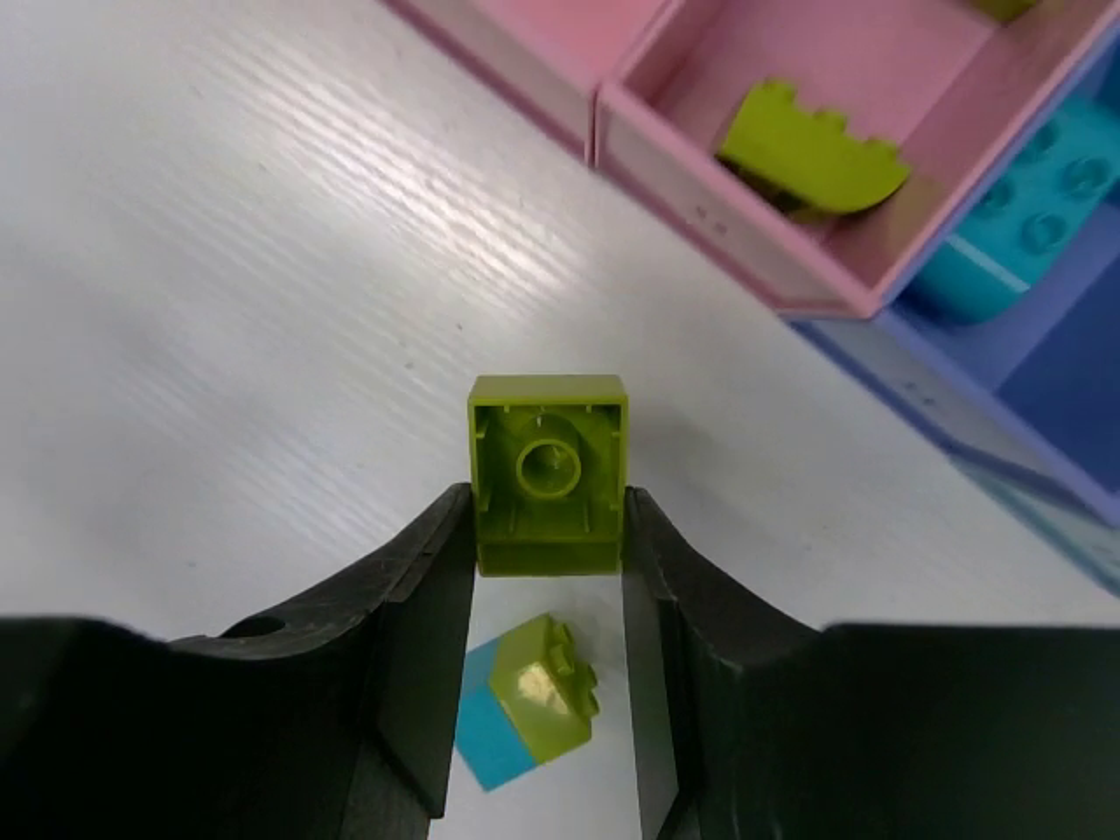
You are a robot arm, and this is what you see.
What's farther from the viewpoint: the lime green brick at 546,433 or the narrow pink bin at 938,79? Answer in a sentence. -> The narrow pink bin is more distant.
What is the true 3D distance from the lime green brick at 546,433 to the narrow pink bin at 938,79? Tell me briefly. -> approx 6.6 inches
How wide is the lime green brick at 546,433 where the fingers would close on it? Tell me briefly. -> Around 1.2 inches across.
